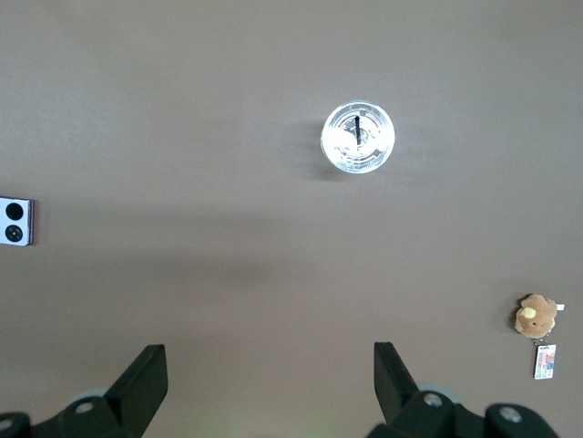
**How far is the phone from where the picture was taken? A rough figure will do.**
25 inches

**distance from point (303,317) to point (62,194)? A rough figure will do.**
20 inches

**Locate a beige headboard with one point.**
not in this picture

**How far does the camera sit from point (324,78)? A rough figure will do.**
24 inches

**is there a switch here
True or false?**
false

